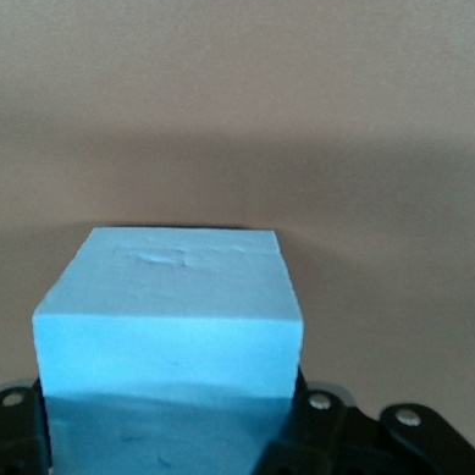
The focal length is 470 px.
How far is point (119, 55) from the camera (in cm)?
15.9
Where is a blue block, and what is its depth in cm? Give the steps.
Position in the image: (167, 331)
Edges: (37, 351), (299, 351)
Apparent span = 299 - 37 = 262 px
True span ≈ 5.9 cm
Depth = focal length * true span / apparent span = 470 * 5.9 / 262 = 10.6 cm
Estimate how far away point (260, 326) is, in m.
0.102
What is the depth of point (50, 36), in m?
0.157
